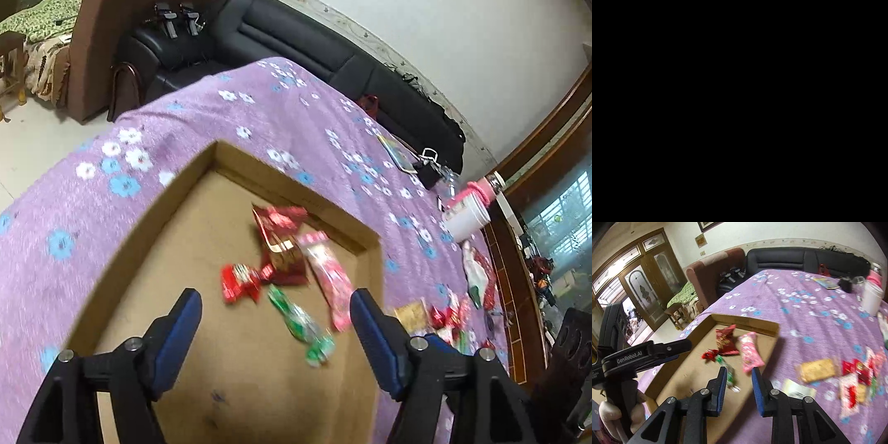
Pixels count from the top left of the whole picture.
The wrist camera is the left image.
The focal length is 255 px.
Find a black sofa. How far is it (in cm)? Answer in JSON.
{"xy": [299, 45], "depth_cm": 115.7}
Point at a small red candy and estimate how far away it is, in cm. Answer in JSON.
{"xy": [239, 280], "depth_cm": 18.1}
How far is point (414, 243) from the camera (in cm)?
36.6
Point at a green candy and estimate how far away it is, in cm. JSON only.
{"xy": [299, 324], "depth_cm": 18.6}
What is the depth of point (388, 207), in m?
0.38
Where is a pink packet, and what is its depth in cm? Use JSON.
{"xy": [328, 277], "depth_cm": 22.1}
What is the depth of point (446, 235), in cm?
47.4
